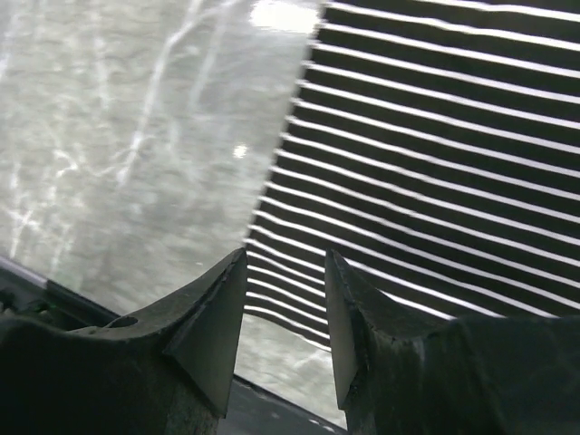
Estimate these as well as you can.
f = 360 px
What is the depth gap between the gripper fingertips and the fabric at (435,163), along the approach direction only?
0.051 meters.
The fabric at (435,163) is to the right of the end effector, true?
Yes.
